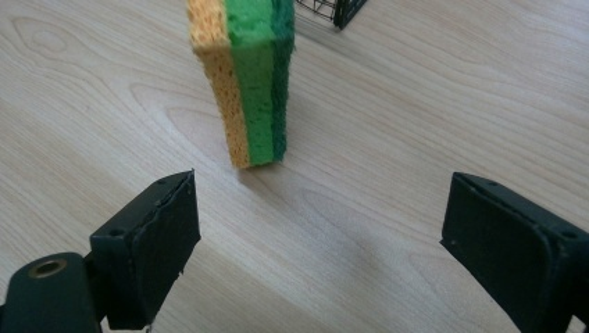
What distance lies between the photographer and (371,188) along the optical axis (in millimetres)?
155

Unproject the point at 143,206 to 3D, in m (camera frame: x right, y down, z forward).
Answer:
(-0.036, 0.010, 0.072)

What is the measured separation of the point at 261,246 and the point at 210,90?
9.4 cm

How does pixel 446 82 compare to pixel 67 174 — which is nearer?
pixel 67 174

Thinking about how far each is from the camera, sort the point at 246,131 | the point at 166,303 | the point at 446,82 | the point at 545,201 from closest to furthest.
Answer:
the point at 246,131 < the point at 166,303 < the point at 545,201 < the point at 446,82

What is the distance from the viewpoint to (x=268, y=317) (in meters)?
0.13

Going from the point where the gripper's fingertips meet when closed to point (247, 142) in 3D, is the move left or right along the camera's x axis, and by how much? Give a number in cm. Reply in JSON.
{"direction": "left", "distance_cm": 2.7}

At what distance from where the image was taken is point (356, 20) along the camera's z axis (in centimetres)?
19.8

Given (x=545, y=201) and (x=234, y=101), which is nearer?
(x=234, y=101)

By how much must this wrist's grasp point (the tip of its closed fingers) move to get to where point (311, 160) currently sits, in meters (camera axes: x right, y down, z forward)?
(0.001, -0.010, 0.048)

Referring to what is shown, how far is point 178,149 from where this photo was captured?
16.1 cm

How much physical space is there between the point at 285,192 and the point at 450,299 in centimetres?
9.1

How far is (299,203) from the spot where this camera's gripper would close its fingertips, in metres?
0.04

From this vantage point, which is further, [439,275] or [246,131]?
[439,275]

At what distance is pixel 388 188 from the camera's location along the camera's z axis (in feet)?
0.51

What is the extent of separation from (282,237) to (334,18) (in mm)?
137

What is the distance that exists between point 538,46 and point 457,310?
0.17 m

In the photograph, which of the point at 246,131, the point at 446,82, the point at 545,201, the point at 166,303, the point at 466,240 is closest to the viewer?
the point at 466,240

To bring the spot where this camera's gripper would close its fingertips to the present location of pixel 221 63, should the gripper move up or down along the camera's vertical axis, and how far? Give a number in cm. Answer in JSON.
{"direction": "up", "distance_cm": 3.4}

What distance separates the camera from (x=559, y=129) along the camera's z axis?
6.71 inches

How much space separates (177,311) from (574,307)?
0.438 feet

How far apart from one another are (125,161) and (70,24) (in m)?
0.11

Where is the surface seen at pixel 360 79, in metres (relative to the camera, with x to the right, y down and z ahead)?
(0.040, -0.052, 0.180)

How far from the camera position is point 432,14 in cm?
20.2

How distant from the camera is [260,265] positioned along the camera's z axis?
140 mm

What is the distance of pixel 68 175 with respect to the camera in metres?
0.15

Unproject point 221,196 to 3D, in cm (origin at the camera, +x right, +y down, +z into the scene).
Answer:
(-3.6, 1.5, 15.2)
